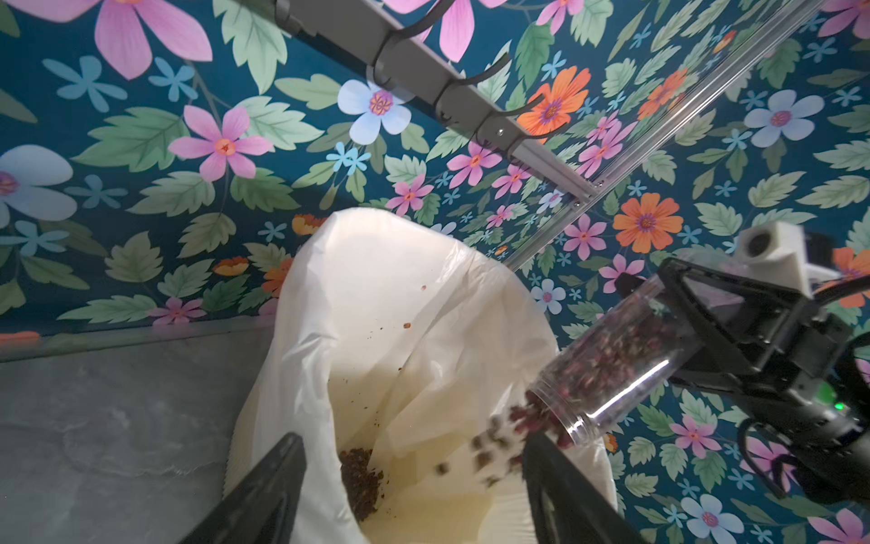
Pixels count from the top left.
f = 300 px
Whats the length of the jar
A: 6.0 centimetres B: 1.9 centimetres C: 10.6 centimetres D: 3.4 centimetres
C
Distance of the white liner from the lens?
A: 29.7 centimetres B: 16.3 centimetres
A
